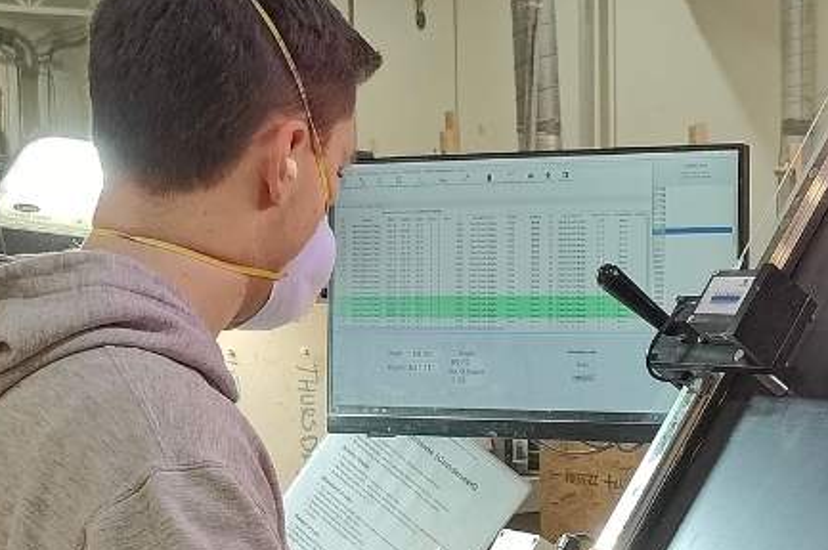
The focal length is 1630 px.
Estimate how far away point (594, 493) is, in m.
3.39
